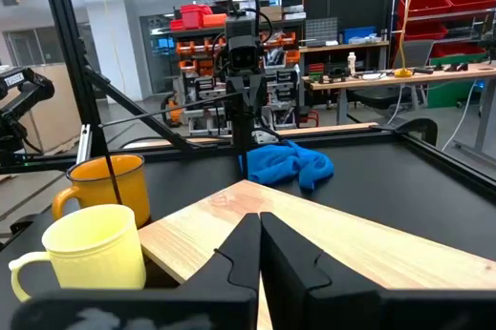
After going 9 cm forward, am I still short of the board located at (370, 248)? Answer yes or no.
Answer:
Yes
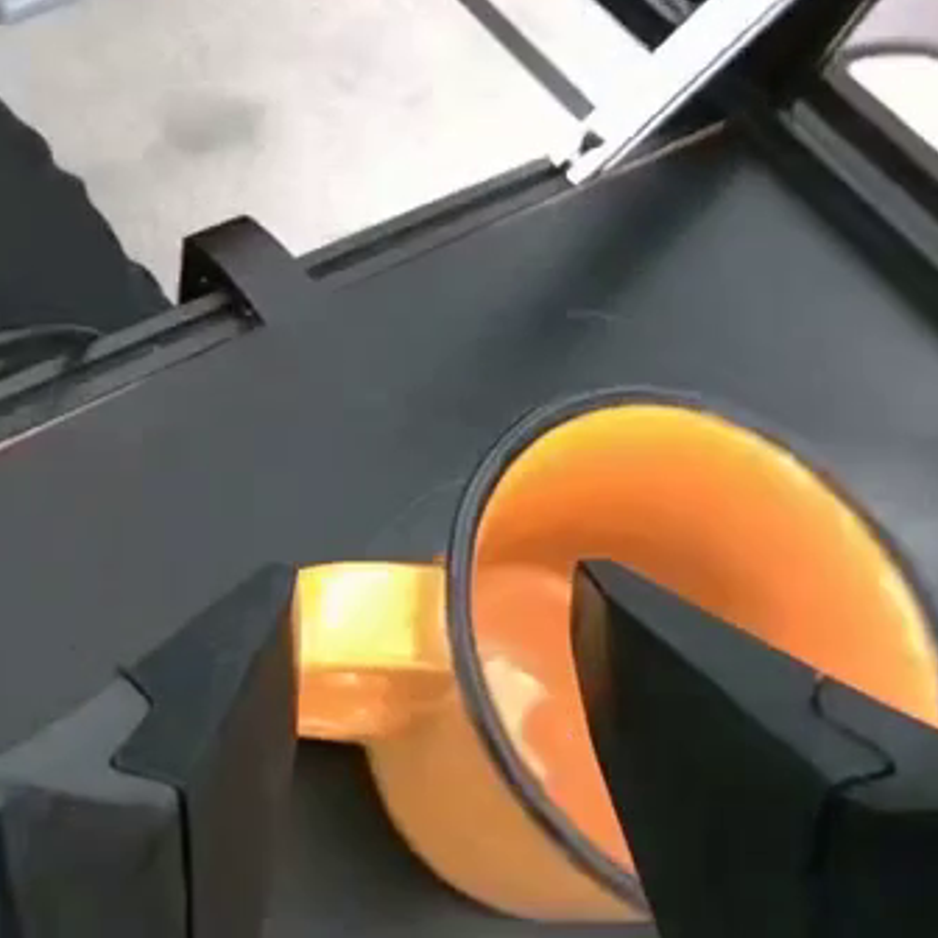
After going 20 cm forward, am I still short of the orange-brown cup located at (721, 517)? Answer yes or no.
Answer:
No
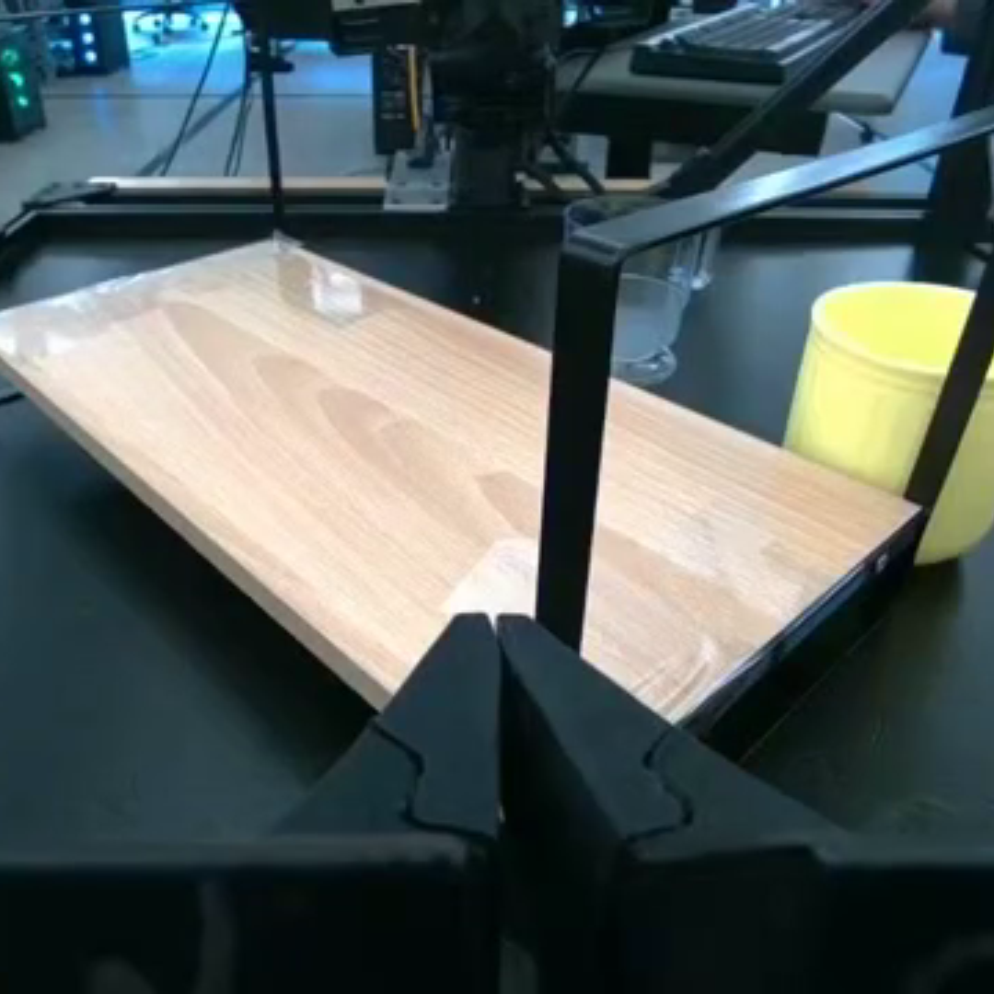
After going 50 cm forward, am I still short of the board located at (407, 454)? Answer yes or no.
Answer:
No
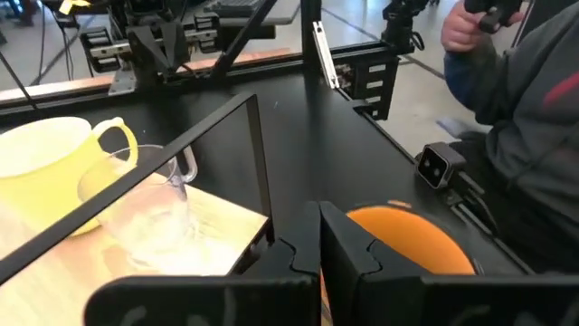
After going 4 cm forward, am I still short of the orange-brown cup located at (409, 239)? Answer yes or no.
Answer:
Yes
